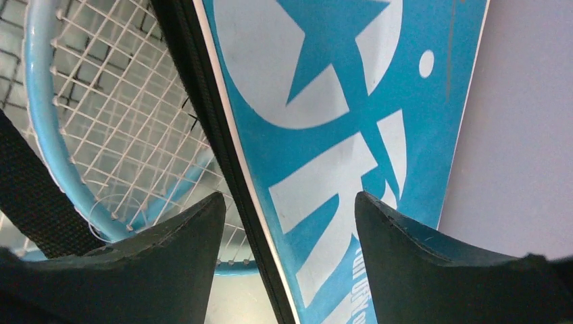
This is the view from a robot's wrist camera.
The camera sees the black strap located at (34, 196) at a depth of 0.108 meters.
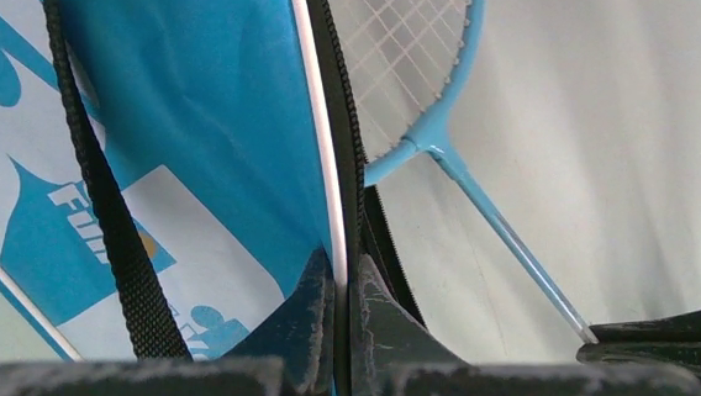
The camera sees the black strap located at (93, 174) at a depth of 0.221 meters.
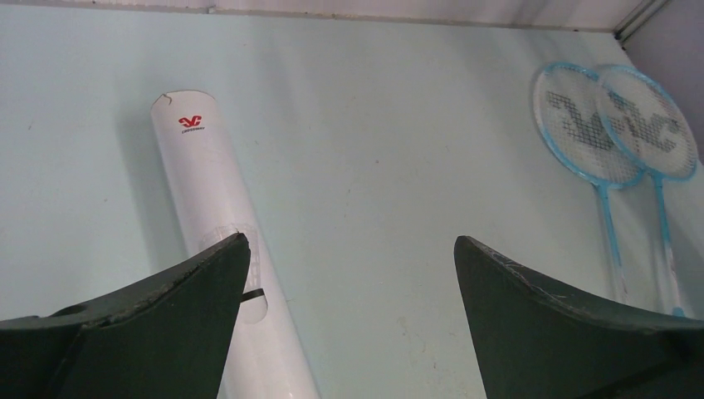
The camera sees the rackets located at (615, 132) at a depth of 0.565 meters.
